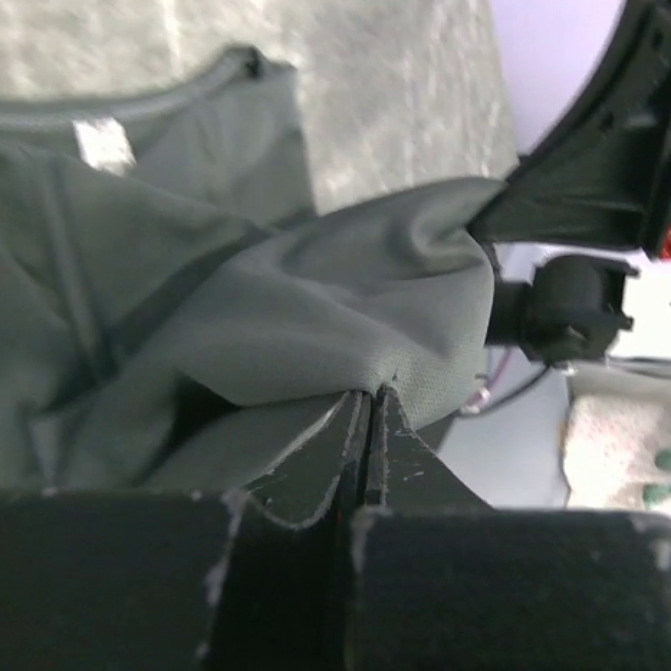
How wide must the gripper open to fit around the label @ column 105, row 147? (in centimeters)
2.1 centimeters
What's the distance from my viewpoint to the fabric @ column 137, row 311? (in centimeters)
24.8 centimeters
